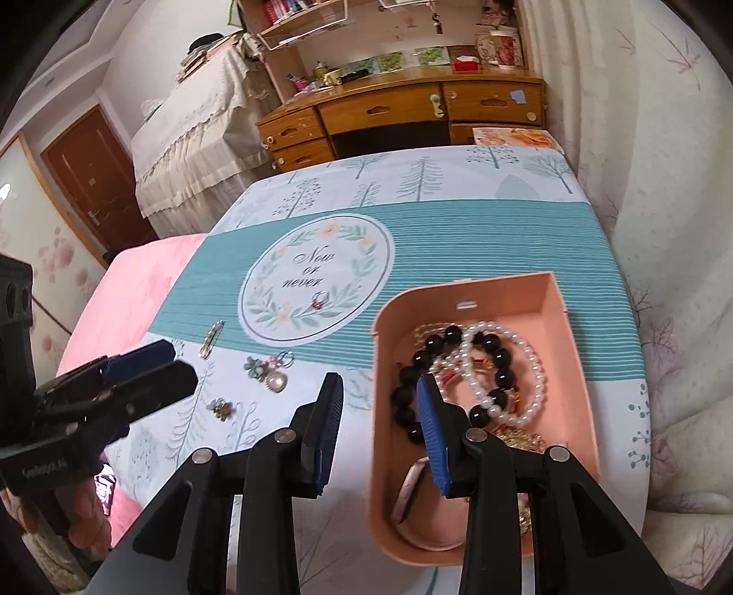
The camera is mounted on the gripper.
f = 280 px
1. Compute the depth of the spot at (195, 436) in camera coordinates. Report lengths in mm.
Maybe 232 mm.
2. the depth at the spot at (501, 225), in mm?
Close to 285 mm.
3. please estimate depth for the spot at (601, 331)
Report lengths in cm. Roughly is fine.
Estimated at 19 cm.
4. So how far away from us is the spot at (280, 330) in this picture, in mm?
That's 282 mm.
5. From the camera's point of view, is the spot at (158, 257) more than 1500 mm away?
No.
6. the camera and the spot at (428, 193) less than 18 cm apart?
No.
